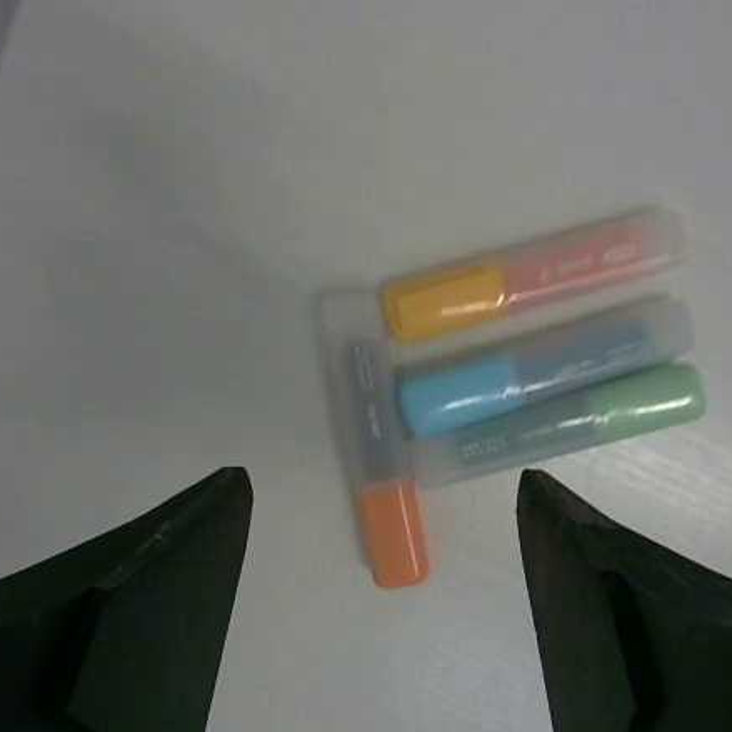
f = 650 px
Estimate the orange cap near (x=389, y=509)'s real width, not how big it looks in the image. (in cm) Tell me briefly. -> Approximately 2.3 centimetres.
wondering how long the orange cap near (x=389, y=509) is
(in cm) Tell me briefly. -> That's around 4.1 centimetres.
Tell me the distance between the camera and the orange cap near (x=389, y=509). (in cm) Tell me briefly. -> 25.5 centimetres, roughly.
